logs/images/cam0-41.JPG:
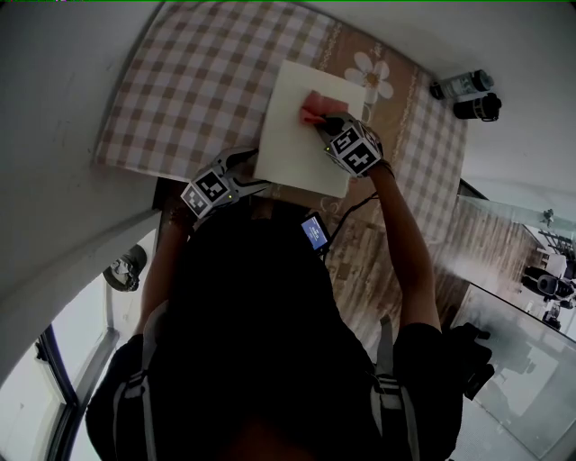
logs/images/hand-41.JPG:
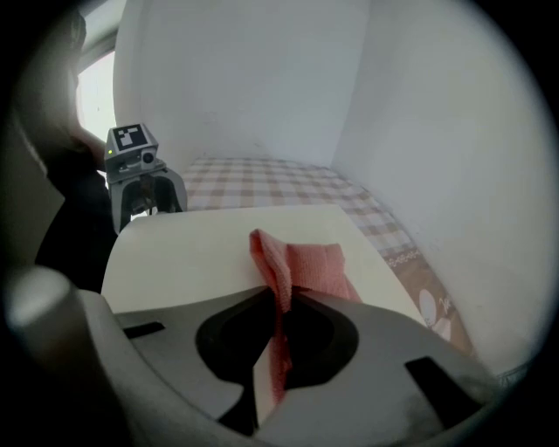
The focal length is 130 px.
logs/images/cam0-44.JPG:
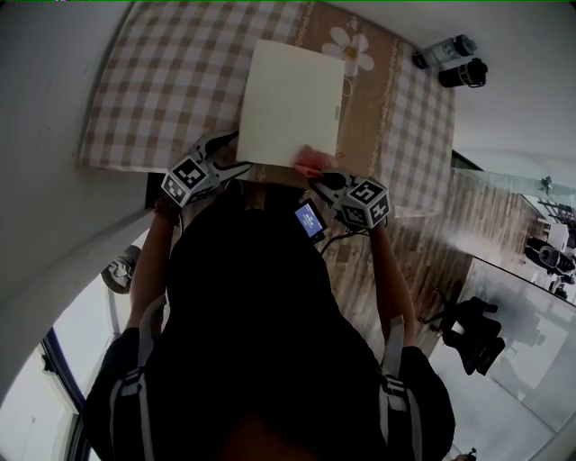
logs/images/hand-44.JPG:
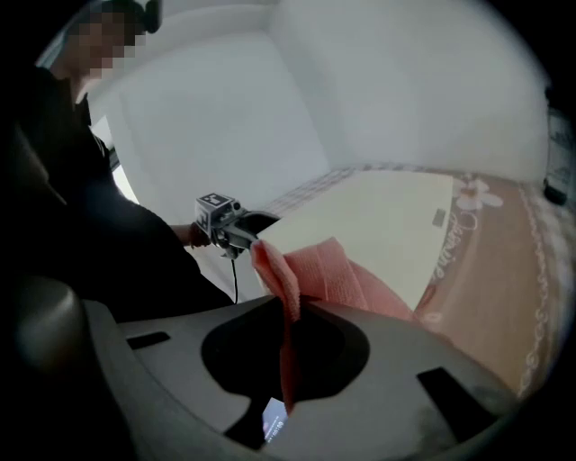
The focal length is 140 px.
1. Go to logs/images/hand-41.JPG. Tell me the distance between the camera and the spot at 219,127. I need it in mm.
About 448 mm
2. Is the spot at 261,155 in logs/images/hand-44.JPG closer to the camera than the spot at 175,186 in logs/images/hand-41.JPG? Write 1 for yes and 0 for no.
0
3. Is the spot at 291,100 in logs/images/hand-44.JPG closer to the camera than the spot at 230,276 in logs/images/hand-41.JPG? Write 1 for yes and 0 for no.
0
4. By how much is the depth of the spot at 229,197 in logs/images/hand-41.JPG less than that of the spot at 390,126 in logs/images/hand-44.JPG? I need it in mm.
79 mm
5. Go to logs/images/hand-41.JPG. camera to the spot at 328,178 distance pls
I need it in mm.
About 478 mm
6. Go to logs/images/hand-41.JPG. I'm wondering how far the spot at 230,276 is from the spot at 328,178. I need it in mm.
About 483 mm
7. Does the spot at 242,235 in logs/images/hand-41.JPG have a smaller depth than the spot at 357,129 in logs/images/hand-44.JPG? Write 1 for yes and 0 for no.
1
